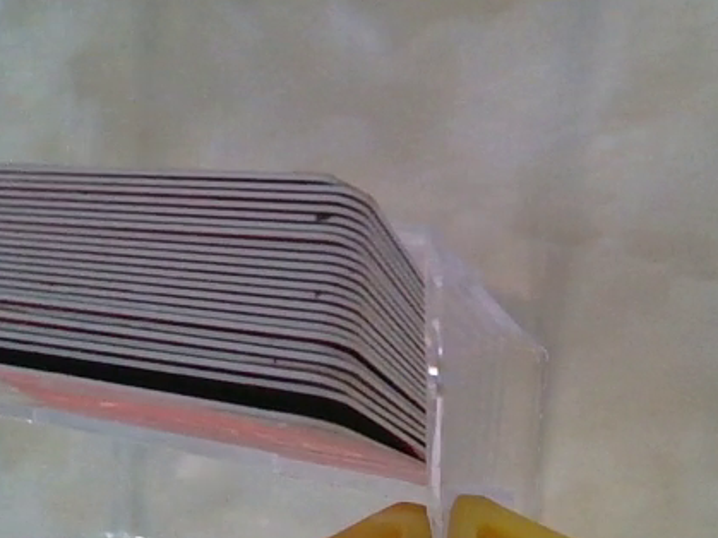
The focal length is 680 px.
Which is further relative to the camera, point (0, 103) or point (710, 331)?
point (0, 103)

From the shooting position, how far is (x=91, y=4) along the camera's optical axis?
18.6 cm

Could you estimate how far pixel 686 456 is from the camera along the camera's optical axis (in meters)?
0.122

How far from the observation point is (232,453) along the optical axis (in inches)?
6.76

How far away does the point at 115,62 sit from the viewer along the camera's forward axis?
7.22 inches

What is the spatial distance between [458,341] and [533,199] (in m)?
0.033

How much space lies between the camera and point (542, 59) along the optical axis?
0.433 ft

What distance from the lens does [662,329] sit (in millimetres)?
123

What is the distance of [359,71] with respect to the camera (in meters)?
0.151

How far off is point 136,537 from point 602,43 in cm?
17.0

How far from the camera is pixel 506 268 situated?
0.137 metres

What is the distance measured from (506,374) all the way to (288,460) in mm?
59

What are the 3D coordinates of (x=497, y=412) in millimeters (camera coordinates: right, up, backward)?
(29, -30, -138)

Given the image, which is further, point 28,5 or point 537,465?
point 28,5

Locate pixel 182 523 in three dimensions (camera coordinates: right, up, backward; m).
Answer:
(-0.046, -0.067, -0.180)

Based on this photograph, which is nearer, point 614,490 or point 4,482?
point 614,490

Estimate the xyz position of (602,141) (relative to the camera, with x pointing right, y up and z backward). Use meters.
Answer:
(0.047, 0.025, -0.127)

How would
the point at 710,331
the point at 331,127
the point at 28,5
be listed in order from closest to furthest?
1. the point at 710,331
2. the point at 331,127
3. the point at 28,5

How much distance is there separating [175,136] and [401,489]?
0.337 ft

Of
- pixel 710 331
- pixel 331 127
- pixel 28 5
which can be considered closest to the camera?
pixel 710 331

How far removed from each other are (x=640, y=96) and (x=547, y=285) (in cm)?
4.0

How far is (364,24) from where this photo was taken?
15.0 cm

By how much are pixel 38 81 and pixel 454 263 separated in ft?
0.432
